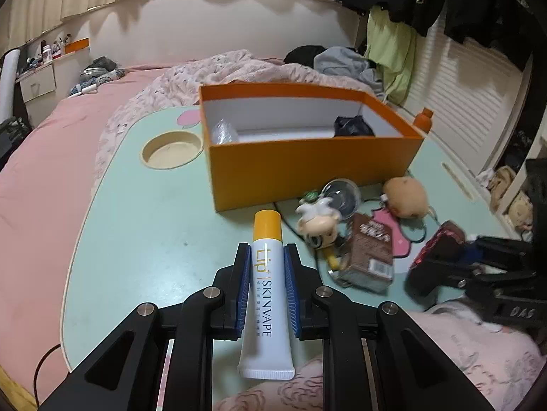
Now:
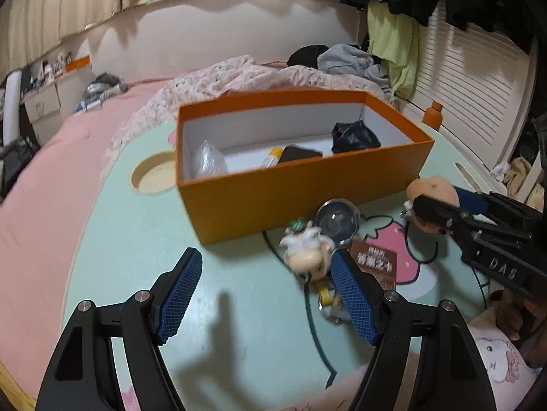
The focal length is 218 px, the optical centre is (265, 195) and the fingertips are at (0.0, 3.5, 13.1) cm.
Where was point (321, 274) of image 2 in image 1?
[331, 240]
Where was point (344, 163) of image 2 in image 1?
[346, 147]
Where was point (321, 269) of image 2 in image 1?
[331, 235]
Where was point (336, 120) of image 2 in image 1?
[338, 114]
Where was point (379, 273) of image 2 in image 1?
[378, 242]
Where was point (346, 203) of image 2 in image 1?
[349, 182]
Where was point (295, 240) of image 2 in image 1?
[311, 206]
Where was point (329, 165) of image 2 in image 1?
[334, 146]
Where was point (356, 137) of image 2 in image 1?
[356, 128]
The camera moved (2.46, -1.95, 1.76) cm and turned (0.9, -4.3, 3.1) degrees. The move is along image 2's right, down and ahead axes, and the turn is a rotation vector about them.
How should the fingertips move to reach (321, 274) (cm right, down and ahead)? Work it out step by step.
In image 1: (331, 240)
Lens distortion: too large to triangulate
Depth ~ 13.1 cm
Right of the camera ~ 3.6 cm
Down from the camera ~ 5.1 cm
Offset = (right, down, depth) - fingertips = (3.6, 5.1, 13.1) - (0.0, 3.5, 13.1) = (3.6, 1.6, 0.0) cm
Is that point where the fingertips would close? maybe
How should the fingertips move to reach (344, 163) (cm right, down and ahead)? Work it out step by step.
In image 1: (346, 147)
Lens distortion: too large to triangulate
Depth ~ 14.4 cm
Right of the camera ~ 5.6 cm
Down from the camera ~ -2.2 cm
Offset = (right, down, depth) - fingertips = (5.6, -2.2, 14.4) - (0.0, 3.5, 13.1) = (5.6, -5.7, 1.3) cm
Is that point where the fingertips would close? no
